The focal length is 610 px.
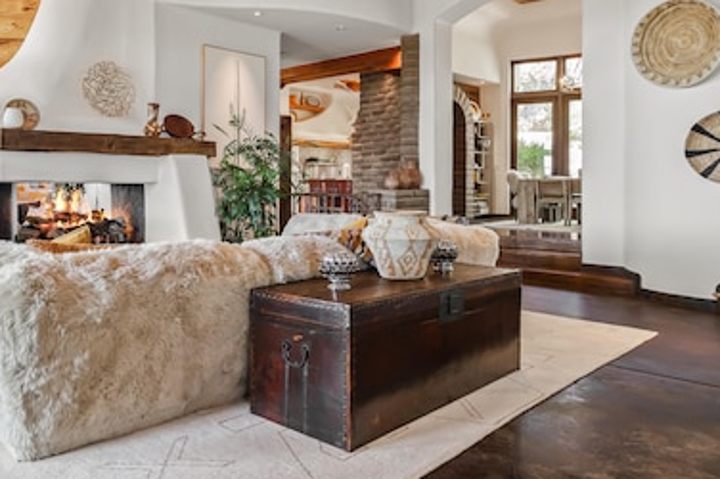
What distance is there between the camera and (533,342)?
3.86 meters

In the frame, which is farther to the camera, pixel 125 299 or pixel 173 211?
pixel 173 211

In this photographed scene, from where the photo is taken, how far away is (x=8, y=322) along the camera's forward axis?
6.22ft

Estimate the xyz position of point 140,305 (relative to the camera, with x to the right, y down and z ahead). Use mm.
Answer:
(-813, 240, 2203)

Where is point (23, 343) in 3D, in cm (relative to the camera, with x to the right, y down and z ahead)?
(-109, 34, 191)

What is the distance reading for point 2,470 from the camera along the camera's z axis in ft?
6.37

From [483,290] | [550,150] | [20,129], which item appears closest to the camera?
[483,290]

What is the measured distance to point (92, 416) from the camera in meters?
2.12

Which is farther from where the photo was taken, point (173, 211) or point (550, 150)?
point (550, 150)

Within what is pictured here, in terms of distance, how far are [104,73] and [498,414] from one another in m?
4.79

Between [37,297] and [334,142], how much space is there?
11021 mm

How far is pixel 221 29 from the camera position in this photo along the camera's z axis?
6.49 meters

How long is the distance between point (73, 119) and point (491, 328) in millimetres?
4265

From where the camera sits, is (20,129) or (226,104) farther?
(226,104)

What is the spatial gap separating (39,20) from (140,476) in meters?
5.05

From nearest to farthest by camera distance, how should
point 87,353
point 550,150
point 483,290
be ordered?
point 87,353 < point 483,290 < point 550,150

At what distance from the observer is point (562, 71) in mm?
10401

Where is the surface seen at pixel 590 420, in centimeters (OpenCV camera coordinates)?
(92, 72, 266)

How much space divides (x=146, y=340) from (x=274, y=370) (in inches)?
20.2

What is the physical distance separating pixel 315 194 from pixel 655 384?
5469mm

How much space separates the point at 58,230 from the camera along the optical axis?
542 centimetres

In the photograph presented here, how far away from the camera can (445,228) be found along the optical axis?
156 inches

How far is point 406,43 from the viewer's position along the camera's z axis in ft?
24.0
